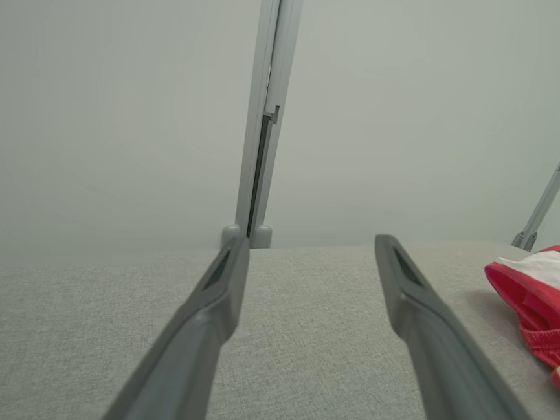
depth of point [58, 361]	21.9 cm
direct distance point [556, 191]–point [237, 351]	127.6 cm
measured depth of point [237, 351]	24.2 cm
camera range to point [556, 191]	100.0 cm
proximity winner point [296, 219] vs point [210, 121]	point [210, 121]
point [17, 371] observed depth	20.8 cm
